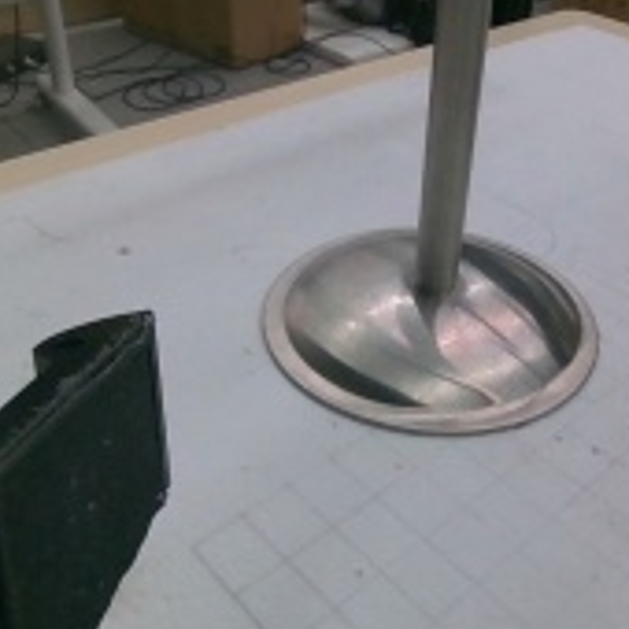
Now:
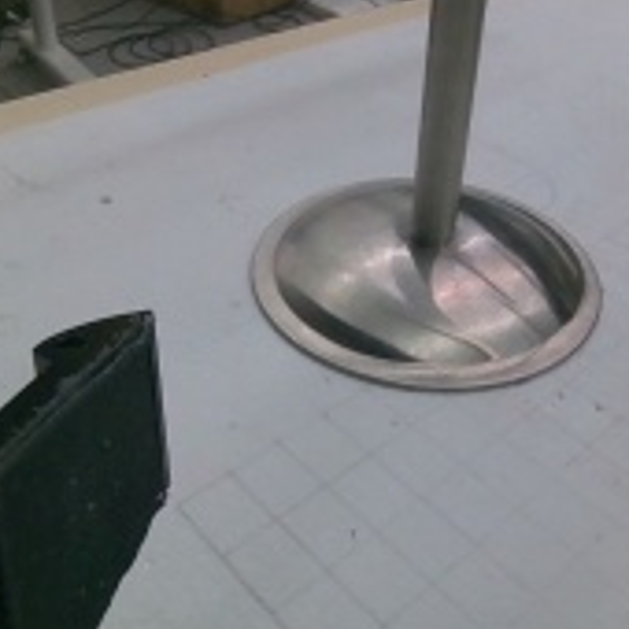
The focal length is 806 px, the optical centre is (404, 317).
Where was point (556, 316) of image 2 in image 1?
[555, 361]
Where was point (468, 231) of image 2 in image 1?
[470, 278]
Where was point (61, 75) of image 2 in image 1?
[77, 121]
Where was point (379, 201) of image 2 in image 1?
[385, 250]
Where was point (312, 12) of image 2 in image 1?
[321, 56]
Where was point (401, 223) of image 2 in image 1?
[406, 272]
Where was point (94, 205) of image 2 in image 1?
[112, 255]
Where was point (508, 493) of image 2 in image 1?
[508, 534]
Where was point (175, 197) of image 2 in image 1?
[190, 248]
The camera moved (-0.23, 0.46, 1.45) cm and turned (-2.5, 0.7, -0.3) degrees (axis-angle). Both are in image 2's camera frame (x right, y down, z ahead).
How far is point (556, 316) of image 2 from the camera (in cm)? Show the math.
Match in image 1: (555, 361)
Lens distortion: small
Corrected for the turn = (555, 361) rotated by (2.5, -0.7, 0.3) degrees = (544, 326)
Disparity in x = 544 - 556 = -12 px
Pixels from centre = 544 - 404 = 140 px
Depth = (focal length * move right - pixels from centre * move ahead) / disparity = (806 * (-0.23) - 140 * 1.45) / (-12) = (-185.38 - 203) / (-12) = -388.38 / (-12) = 32.4 cm
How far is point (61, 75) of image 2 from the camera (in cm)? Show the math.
Match in image 1: (77, 121)
Lens distortion: small
Corrected for the turn = (77, 121) rotated by (2.5, -0.7, 0.3) degrees = (63, 80)
Disparity in y = 80 - 75 = 5 px, too small to triangulate
Depth by eye: about 181.3 cm
